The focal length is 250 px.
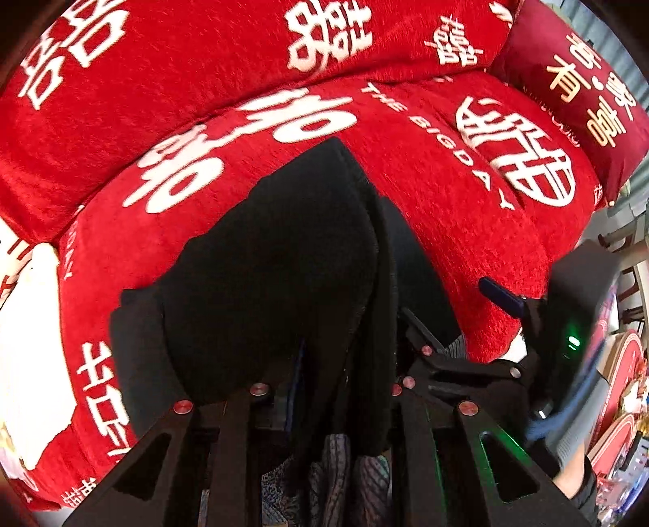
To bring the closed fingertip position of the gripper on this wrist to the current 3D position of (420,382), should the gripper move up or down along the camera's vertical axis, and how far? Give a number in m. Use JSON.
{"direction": "down", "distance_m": 0.026}

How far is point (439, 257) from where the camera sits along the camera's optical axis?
24.1cm

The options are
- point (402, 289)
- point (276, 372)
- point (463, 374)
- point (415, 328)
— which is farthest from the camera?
point (402, 289)

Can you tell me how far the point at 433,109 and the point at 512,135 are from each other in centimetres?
17.0

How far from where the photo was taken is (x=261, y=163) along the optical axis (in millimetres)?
281

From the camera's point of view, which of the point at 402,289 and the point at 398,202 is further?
the point at 398,202

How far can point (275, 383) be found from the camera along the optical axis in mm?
81

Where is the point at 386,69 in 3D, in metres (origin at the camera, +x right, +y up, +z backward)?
(0.121, 0.418, -0.366)

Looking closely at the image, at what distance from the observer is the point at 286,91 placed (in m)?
0.350

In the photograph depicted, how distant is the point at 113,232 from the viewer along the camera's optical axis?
25.8cm

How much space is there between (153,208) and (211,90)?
0.683 feet

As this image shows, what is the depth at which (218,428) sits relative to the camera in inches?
2.38

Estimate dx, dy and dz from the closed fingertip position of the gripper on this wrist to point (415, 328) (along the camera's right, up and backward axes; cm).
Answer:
(6.0, 0.0, -2.8)

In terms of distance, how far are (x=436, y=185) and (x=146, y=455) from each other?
1.104 ft

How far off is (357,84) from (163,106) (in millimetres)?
343

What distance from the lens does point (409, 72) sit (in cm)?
37.6

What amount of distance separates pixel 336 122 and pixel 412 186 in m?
0.153

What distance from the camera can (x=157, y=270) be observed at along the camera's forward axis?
0.232 metres

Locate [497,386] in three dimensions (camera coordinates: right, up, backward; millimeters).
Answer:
(98, -63, -109)

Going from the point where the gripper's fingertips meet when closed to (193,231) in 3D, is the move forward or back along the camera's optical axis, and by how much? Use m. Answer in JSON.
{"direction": "forward", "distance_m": 0.117}

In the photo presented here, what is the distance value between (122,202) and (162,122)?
0.141 metres

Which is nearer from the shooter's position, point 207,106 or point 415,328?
point 415,328

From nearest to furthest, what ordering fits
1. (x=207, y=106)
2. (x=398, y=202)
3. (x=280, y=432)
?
1. (x=280, y=432)
2. (x=398, y=202)
3. (x=207, y=106)

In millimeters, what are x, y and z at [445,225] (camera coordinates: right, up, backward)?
(133, 57, -253)

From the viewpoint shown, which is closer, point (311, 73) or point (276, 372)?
point (276, 372)

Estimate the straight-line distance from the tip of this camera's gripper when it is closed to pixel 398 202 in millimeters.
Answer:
190

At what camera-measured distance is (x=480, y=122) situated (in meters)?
0.352
